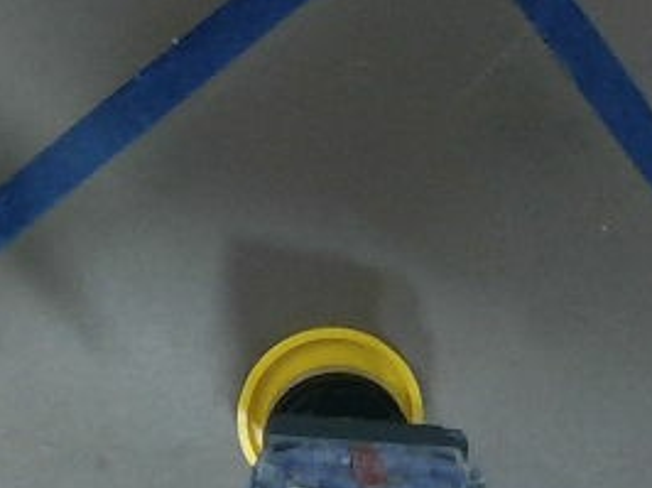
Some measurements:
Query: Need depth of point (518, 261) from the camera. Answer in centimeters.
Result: 24.1
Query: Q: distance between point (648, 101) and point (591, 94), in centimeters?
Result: 1.2
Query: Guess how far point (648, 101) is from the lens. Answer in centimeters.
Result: 23.6
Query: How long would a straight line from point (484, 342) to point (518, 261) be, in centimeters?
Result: 1.9
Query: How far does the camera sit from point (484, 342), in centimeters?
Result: 24.4
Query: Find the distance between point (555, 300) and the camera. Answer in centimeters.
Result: 24.3
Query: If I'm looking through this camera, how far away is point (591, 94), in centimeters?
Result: 23.4
